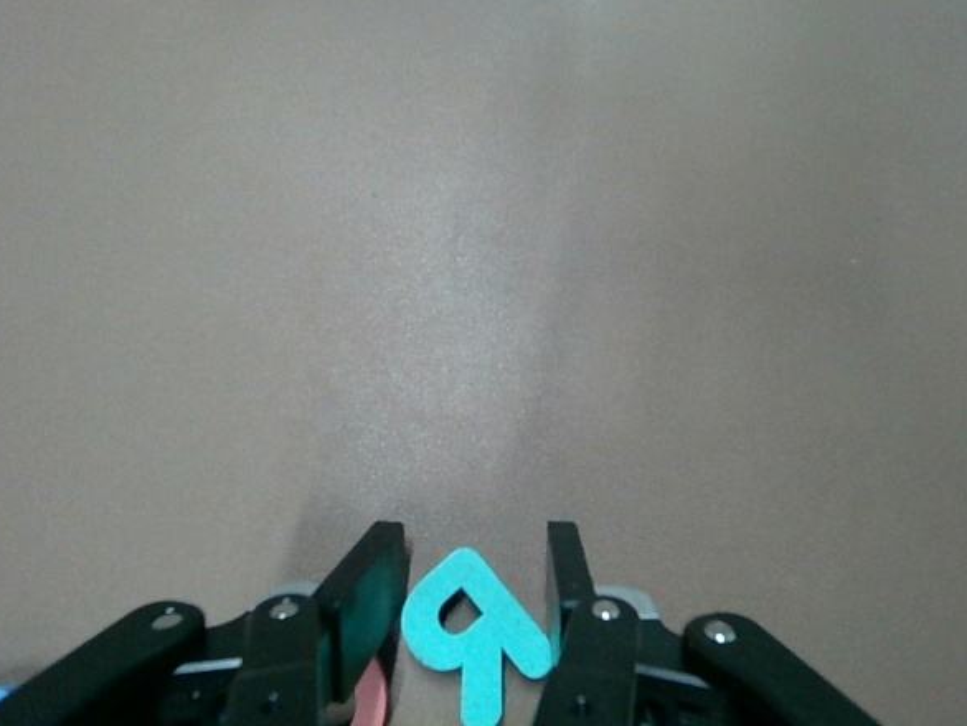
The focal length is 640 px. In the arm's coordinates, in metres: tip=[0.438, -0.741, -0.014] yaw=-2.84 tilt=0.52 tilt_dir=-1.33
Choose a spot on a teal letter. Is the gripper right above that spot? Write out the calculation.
Teal letter: at (474, 636)
Where the gripper would land: (471, 579)
Error right in the image ≈ 0.001 m
Error up in the image ≈ -0.014 m
Image right, in the arm's axes = (cos(yaw), sin(yaw)) = (cos(-2.84), sin(-2.84)) = (-0.955, -0.297)
Image up, in the arm's axes = (-sin(yaw), cos(yaw)) = (0.297, -0.955)
Move = error right * image right + error up * image up = 0.001 * (-0.955, -0.297) + (-0.014) * (0.297, -0.955) = (-0.005, 0.013) m
Target = tip + move = (0.438, -0.741) + (-0.005, 0.013) = (0.433, -0.728) m
Length of the move = sqrt((-0.005)^2 + 0.013^2) = 0.014 m
Lined up (within 0.02 m)? 0.014 < 0.02, so yes
